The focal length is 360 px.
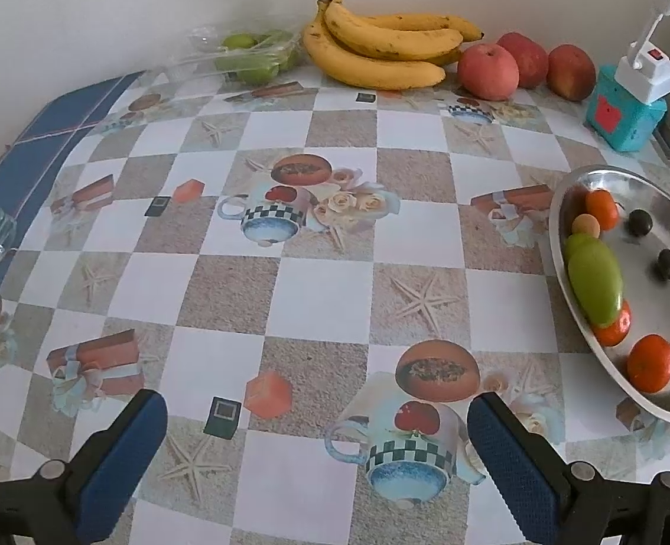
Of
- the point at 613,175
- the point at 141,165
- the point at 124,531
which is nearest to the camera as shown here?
the point at 124,531

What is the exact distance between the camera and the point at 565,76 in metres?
0.349

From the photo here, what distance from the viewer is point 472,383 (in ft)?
0.665

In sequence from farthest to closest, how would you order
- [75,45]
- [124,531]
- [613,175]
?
1. [75,45]
2. [613,175]
3. [124,531]

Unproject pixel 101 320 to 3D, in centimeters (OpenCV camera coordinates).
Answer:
(-17.9, 3.6, 23.7)

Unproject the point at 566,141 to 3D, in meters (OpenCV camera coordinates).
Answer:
(0.254, -0.144, 0.321)

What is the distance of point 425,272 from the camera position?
0.246 meters

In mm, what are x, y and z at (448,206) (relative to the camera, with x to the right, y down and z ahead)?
(90, -53, 276)

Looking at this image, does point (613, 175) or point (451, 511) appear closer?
point (451, 511)

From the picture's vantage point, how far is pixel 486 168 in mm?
296

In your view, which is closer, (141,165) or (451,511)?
(451,511)

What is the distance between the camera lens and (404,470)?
0.177m

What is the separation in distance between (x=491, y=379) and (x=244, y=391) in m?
0.152

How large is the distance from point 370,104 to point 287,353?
26.8cm

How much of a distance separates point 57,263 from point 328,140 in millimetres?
285

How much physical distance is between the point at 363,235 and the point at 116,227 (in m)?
0.221

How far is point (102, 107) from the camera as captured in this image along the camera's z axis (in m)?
0.428

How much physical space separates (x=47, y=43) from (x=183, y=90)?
382 mm

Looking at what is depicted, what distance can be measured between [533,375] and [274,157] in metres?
0.274

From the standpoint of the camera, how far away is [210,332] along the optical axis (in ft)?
0.752

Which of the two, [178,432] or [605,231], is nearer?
[178,432]

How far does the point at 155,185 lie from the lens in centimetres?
31.2

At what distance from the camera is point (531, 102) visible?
364 millimetres
